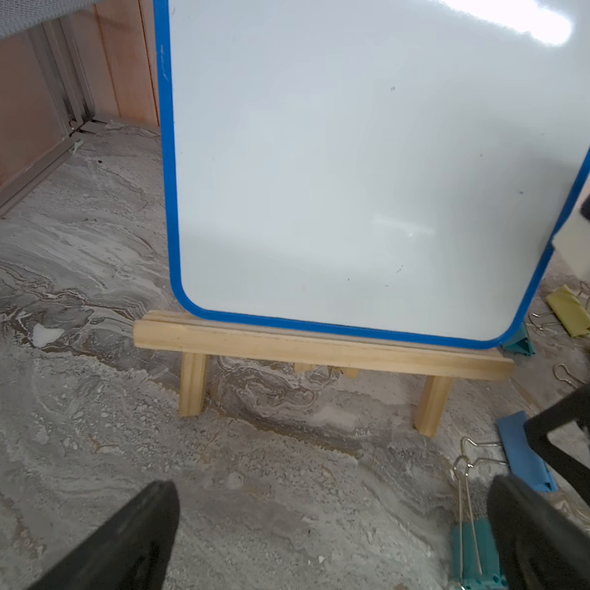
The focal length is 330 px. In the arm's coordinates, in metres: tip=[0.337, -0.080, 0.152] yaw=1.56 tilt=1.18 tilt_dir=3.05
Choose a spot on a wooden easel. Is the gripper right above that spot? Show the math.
Wooden easel: pixel (166, 330)
Where the gripper would land: (288, 548)
Gap right in the picture: about -0.080 m
Gap up in the picture: about 0.080 m
Picture right, in the arm's axes = (cos(yaw), sin(yaw)) = (cos(1.56), sin(1.56)) = (0.011, 1.000)
Picture up, in the arm's axes = (-sin(yaw), cos(yaw)) = (-1.000, 0.011)
Move = gap right * picture right + gap up * picture up = -0.080 * (0.011, 1.000) + 0.080 * (-1.000, 0.011) = (-0.081, -0.079) m
Goal = tip + move = (0.337, -0.080) + (-0.081, -0.079) = (0.256, -0.159) m
Length of the move = sqrt((-0.081)^2 + (-0.079)^2) = 0.113 m
Lined up (within 0.02 m)? 0.113 >= 0.02, so no
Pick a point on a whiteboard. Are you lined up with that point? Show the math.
Whiteboard: pixel (382, 138)
Where the gripper would land: (288, 548)
Gap right in the picture: about 0.017 m
Gap up in the picture: about 0.132 m
Picture right, in the arm's axes = (cos(yaw), sin(yaw)) = (cos(1.56), sin(1.56)) = (0.011, 1.000)
Picture up, in the arm's axes = (-sin(yaw), cos(yaw)) = (-1.000, 0.011)
Move = gap right * picture right + gap up * picture up = 0.017 * (0.011, 1.000) + 0.132 * (-1.000, 0.011) = (-0.132, 0.018) m
Goal = tip + move = (0.337, -0.080) + (-0.132, 0.018) = (0.205, -0.062) m
Length of the move = sqrt((-0.132)^2 + 0.018^2) = 0.133 m
Lined up (within 0.02 m)? 0.133 >= 0.02, so no
